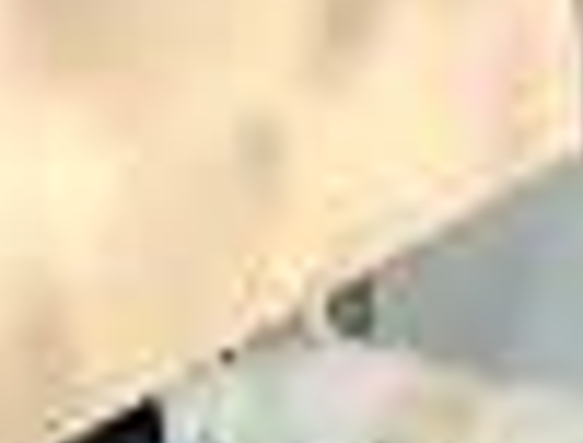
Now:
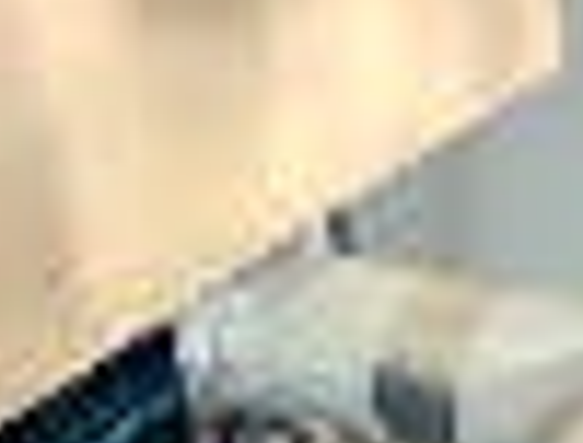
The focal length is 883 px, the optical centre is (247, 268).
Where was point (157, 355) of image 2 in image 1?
[144, 429]
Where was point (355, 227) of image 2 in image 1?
[368, 301]
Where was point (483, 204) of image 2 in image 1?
[499, 284]
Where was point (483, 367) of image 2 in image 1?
out of view
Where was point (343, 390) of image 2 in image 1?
out of view
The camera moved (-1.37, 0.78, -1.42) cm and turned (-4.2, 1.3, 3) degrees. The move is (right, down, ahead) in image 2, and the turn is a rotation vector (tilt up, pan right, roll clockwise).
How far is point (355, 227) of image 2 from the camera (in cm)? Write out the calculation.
In image 1: (368, 301)
Lens distortion: small
Without the rotation = (368, 301) rotated by (4.2, -1.3, -3) degrees = (348, 230)
Disparity in x = 348 − 355 = -7 px, too small to triangulate
Depth ≈ 157.3 cm
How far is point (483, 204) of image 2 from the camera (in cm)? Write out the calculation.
In image 1: (499, 284)
Lens distortion: small
Without the rotation = (499, 284) rotated by (4.2, -1.3, -3) degrees = (477, 207)
Disparity in x = 477 − 483 = -6 px, too small to triangulate
Depth ≈ 137.6 cm
